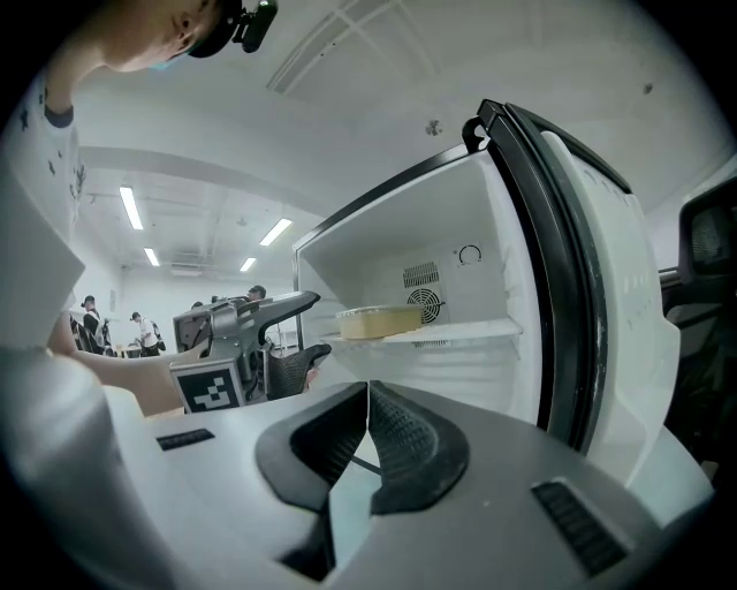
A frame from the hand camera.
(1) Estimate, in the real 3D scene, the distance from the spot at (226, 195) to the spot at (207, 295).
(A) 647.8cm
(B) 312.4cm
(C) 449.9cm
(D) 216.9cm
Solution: (B)
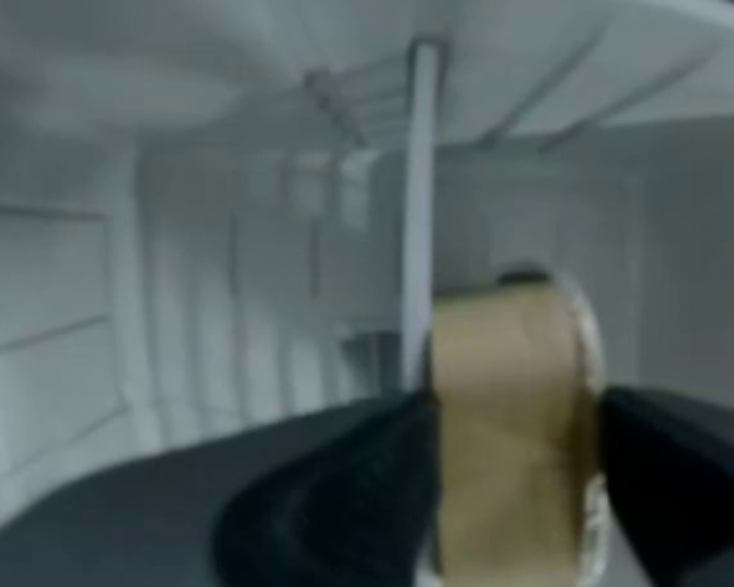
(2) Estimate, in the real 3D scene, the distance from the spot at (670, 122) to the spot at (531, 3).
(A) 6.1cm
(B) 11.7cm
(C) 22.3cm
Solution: (B)
